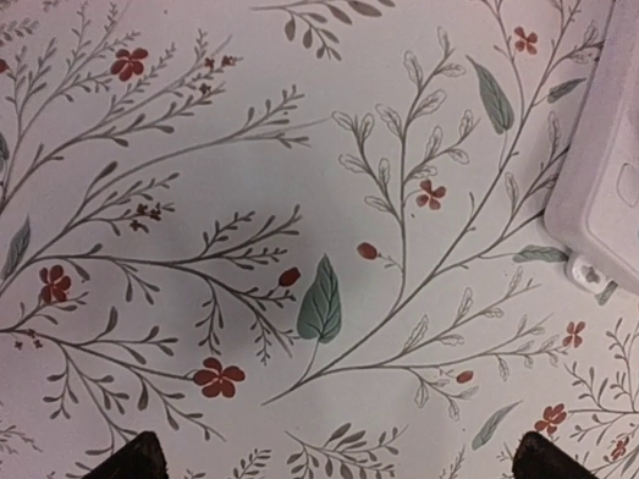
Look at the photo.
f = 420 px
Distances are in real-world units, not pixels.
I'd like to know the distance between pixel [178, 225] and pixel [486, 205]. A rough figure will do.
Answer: 12 centimetres
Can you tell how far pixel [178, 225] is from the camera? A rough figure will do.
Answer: 15 centimetres
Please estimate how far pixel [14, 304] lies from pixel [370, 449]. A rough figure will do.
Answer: 16 centimetres
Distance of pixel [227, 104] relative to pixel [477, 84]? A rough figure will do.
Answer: 10 centimetres
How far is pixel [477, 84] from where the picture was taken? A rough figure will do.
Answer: 16 centimetres
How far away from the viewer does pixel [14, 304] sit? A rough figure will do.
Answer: 14 centimetres
